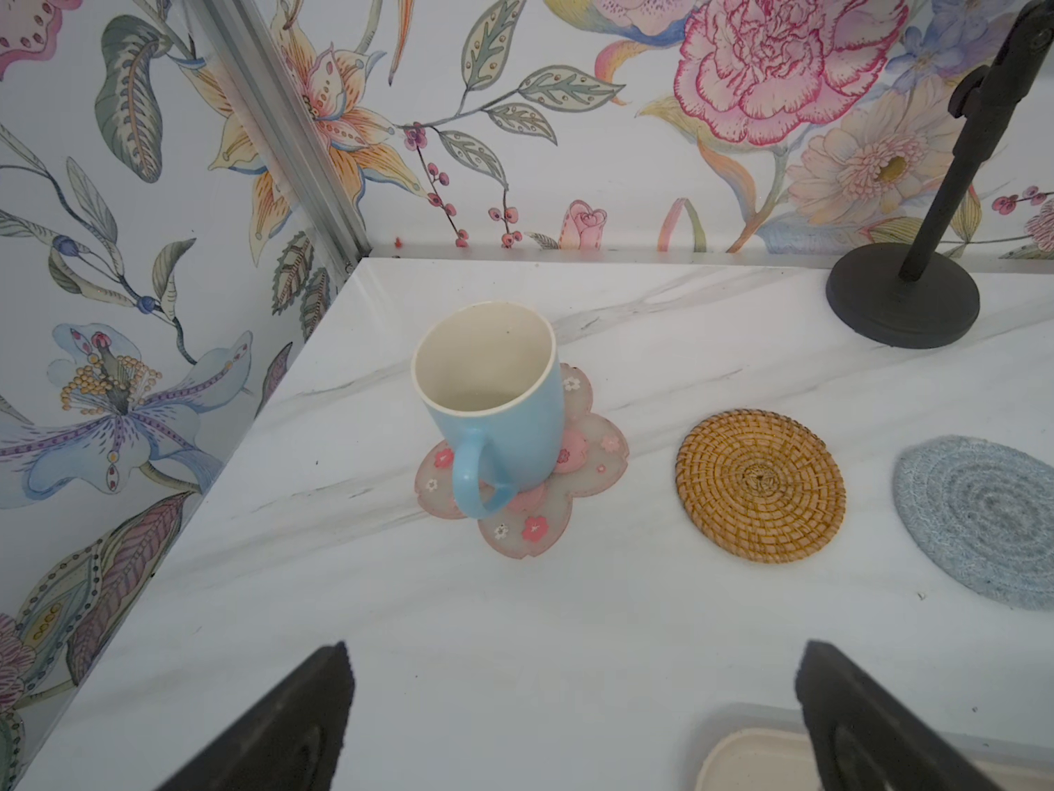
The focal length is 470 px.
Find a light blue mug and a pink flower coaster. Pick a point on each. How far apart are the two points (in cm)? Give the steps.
Light blue mug: at (487, 358), depth ~ 31.2 cm
Pink flower coaster: at (524, 529), depth ~ 31.5 cm
Difference in the image plane ~ 11.0 cm
Depth difference = 31.5 - 31.2 = 0.3 cm
Straight-line distance = sqrt(difference in the image plane**2 + depth difference**2) = sqrt(11.0**2 + 0.3**2) = 11.0 cm
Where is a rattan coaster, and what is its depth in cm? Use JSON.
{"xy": [757, 471], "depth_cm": 31.9}
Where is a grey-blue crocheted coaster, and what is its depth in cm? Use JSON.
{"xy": [1002, 523], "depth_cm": 28.1}
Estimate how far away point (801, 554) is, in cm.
28.4
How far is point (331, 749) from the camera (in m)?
0.09
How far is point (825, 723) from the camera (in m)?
0.09
